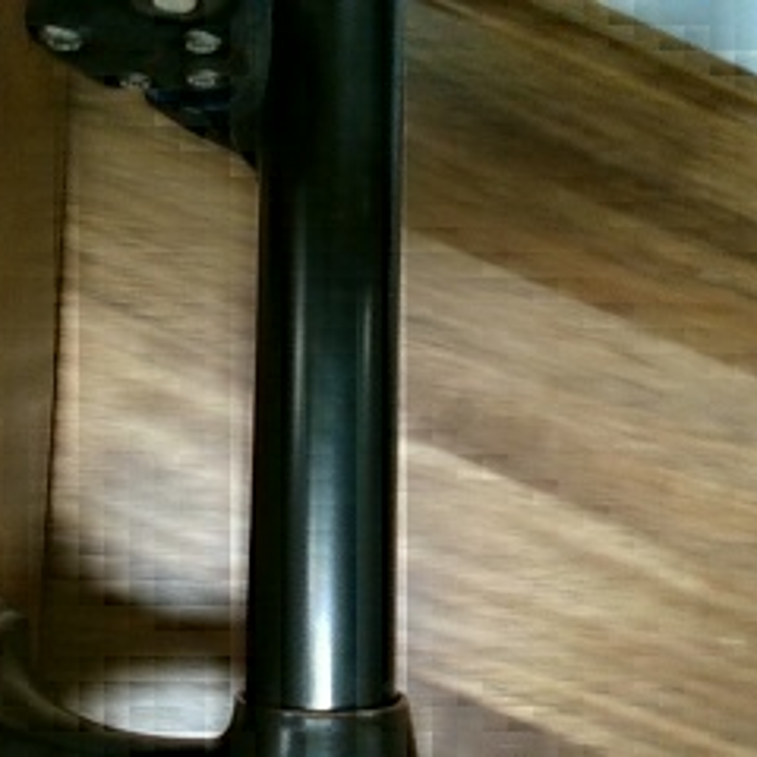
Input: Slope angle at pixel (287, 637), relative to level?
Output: 27°.
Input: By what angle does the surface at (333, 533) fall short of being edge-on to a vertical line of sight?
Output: 86°.
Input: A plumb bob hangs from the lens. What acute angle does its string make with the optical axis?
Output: 11°.
